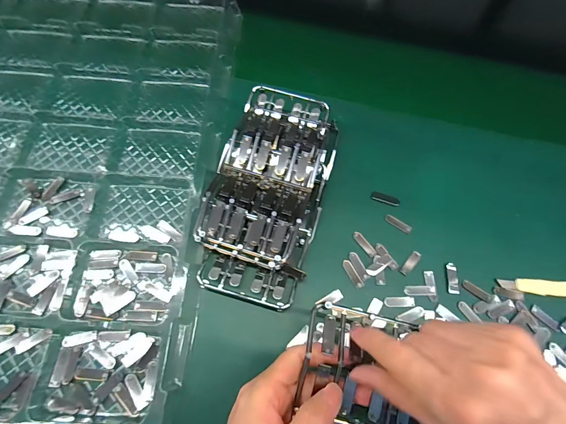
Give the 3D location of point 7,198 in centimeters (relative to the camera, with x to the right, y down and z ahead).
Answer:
(-27.8, -1.3, 31.4)

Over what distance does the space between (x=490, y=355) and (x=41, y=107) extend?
0.469 m

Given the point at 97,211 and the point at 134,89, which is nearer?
the point at 97,211

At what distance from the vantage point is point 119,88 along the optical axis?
1.209 feet

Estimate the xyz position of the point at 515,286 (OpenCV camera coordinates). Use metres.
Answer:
(0.218, 0.069, 0.303)

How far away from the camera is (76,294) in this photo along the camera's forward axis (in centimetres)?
28.3

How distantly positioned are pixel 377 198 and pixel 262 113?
151 mm

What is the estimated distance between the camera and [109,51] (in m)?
0.395

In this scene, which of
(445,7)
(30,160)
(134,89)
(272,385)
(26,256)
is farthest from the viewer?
(445,7)

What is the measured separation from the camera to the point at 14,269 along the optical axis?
0.289 m

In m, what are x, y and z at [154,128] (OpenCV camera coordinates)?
(-0.145, -0.094, 0.354)

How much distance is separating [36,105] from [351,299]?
0.408 meters

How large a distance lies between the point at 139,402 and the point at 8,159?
28.3 cm

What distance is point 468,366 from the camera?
15.8cm

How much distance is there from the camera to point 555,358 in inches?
11.13

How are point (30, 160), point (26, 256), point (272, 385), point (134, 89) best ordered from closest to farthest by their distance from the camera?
1. point (272, 385)
2. point (26, 256)
3. point (30, 160)
4. point (134, 89)

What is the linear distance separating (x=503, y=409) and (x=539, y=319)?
0.667 feet

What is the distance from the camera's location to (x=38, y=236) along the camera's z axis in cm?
29.8

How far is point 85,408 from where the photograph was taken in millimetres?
249

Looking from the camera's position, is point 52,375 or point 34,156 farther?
point 34,156

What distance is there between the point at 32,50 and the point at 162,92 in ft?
0.591

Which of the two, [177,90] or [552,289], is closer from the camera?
[552,289]

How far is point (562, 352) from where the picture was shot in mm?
284
